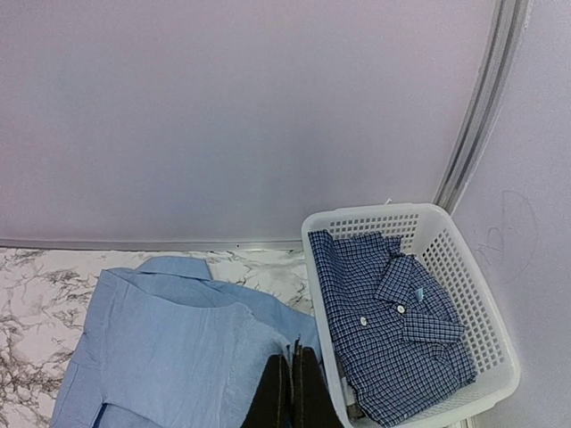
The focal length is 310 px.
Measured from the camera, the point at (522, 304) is 30.7 centimetres away.
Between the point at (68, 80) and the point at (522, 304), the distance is 70.3 centimetres.
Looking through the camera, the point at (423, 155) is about 45.9 centimetres away.
